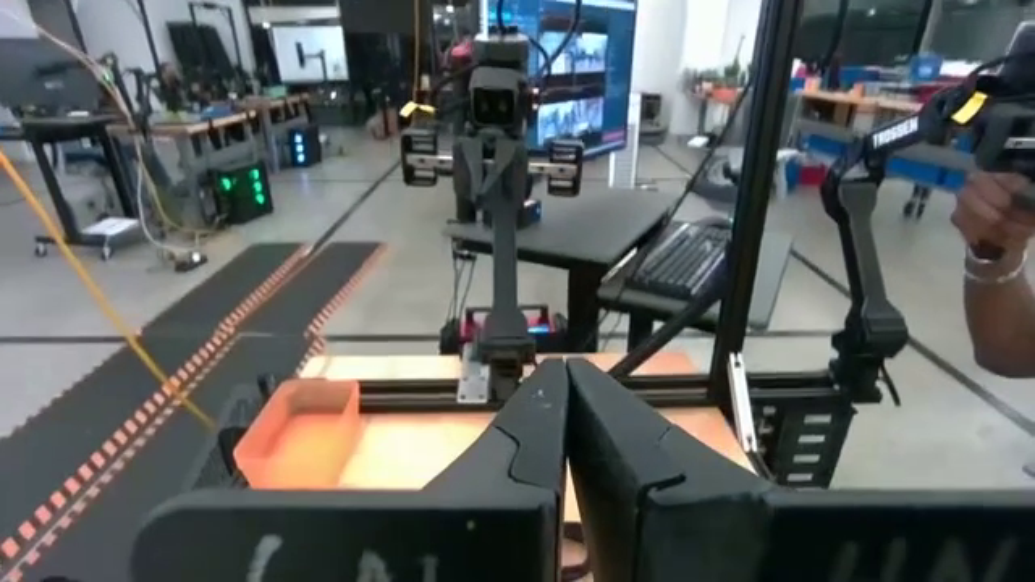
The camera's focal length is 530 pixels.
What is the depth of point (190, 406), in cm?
215.3
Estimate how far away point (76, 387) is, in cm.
234.5
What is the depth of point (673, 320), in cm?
83.2
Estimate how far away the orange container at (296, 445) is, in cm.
71.9
